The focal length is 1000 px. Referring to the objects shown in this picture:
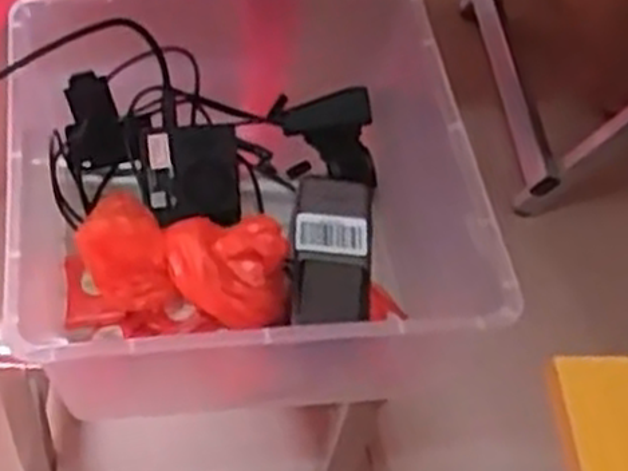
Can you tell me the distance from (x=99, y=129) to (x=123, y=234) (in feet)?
0.452

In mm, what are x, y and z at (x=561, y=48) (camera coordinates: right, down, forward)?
(297, -229, 1285)

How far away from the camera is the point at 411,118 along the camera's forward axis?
84.3 cm

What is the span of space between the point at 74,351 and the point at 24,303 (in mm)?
197

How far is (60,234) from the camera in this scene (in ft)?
2.469

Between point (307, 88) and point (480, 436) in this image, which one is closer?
point (307, 88)

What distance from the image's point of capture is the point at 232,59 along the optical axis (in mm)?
789

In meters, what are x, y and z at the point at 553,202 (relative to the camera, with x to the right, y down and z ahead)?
(0.253, -0.036, 1.137)

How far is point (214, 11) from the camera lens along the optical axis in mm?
754

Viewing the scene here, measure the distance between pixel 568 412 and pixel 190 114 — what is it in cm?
46.7

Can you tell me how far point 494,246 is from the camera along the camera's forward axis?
639mm

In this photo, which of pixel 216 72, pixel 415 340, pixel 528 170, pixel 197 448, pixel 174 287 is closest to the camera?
pixel 415 340

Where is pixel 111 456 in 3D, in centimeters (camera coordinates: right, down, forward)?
(-18.0, 19.7, 87.9)

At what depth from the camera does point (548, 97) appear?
1.310 metres

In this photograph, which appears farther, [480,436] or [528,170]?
[528,170]

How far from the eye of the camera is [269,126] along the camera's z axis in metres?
0.822

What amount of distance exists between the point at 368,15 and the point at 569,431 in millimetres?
447

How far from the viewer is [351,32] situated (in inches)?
31.08

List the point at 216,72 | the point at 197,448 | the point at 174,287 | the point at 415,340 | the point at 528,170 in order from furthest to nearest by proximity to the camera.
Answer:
the point at 528,170
the point at 197,448
the point at 216,72
the point at 174,287
the point at 415,340

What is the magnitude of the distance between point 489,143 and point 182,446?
51.4 centimetres

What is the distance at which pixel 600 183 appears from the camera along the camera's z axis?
116.0 cm

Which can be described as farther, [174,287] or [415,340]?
[174,287]
